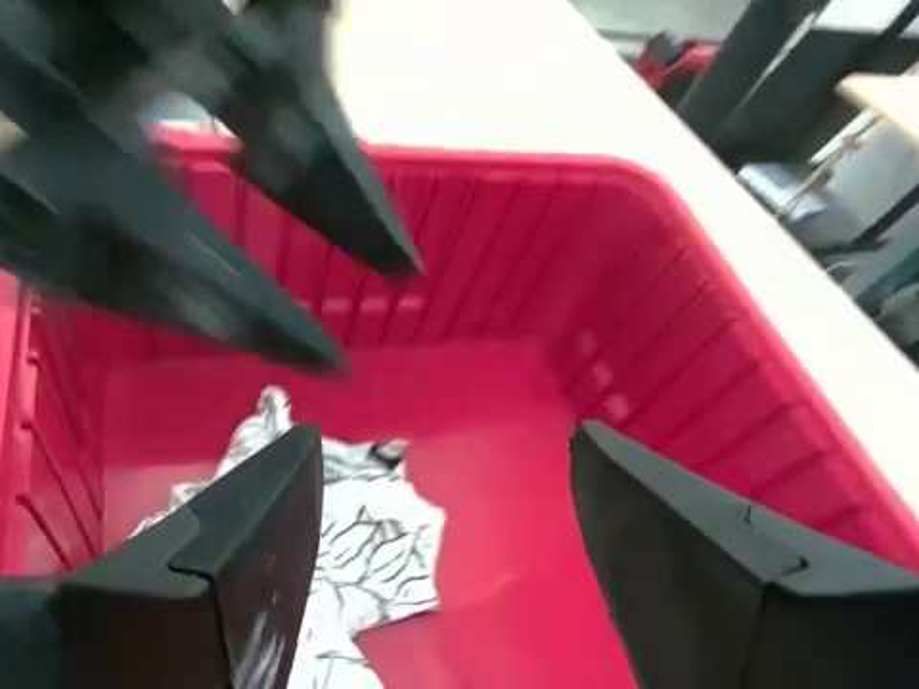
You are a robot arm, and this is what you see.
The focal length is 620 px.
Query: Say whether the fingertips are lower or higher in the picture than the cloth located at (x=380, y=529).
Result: In the picture, the fingertips appear higher than the cloth located at (x=380, y=529).
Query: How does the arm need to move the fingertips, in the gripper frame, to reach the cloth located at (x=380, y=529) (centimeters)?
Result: Shift 1.6 cm left, 21.1 cm down and 25.9 cm forward.
